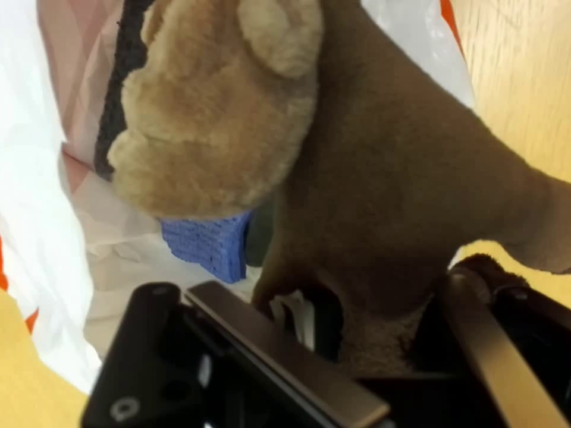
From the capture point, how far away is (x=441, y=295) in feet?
0.40

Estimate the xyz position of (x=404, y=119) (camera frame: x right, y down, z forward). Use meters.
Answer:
(0.029, -0.023, 0.109)

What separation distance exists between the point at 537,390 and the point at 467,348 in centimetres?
1.9

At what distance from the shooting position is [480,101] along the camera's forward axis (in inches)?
12.01

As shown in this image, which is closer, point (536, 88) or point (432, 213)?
point (432, 213)

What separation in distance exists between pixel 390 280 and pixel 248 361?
0.152ft

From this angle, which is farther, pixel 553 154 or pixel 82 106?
pixel 553 154

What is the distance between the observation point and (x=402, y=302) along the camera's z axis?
0.12 metres

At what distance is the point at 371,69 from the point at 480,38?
218 millimetres

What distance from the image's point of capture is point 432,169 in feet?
0.36

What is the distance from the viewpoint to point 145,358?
92 millimetres

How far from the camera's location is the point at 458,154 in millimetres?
110

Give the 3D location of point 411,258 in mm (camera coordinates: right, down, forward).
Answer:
(33, 12, 118)

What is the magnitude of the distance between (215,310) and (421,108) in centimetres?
7.2

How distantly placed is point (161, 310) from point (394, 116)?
76 mm

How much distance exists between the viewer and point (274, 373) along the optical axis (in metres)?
0.09

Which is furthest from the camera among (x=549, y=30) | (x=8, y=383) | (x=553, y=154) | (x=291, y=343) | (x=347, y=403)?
(x=8, y=383)

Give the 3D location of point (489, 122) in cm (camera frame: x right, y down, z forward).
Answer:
(14.2, -6.4, 31.3)

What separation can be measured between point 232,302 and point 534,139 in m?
0.28

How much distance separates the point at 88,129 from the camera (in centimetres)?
29.9

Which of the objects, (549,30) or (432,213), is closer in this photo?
(432,213)

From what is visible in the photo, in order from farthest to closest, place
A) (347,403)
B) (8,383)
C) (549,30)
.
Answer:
(8,383), (549,30), (347,403)

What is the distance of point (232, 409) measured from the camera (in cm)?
10.7
